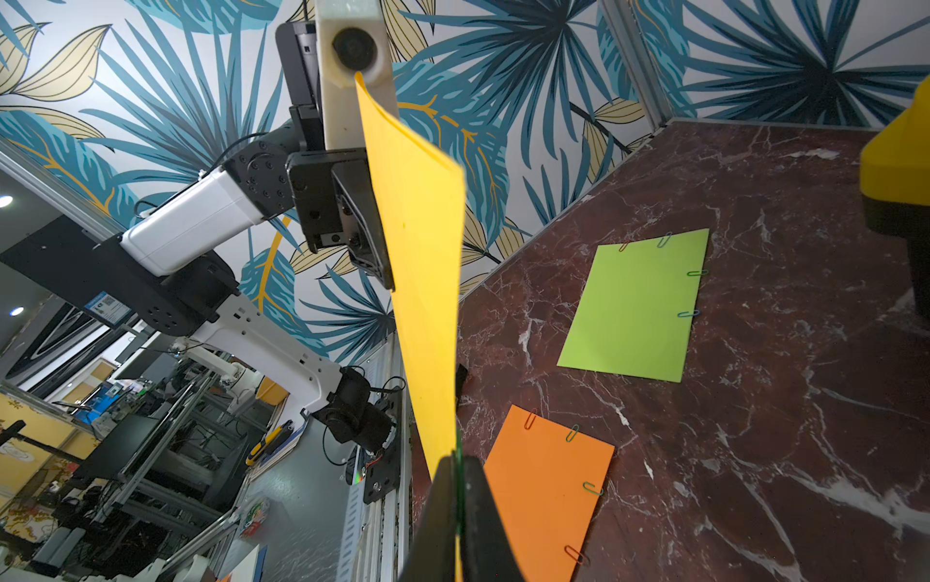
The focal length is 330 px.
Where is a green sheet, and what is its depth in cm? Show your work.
Position in the image: (637, 308)
Endpoints: (585, 285), (695, 312)
Apparent size = √((695 - 585)² + (312 - 285)²) = 113 px
Actual size ≈ 15.1 cm
Distance = focal length · actual size / apparent size = 330 · 15.1 / 113 = 44.1 cm
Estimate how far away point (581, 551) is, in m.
0.30
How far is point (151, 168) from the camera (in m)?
0.64
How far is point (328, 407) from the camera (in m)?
0.49
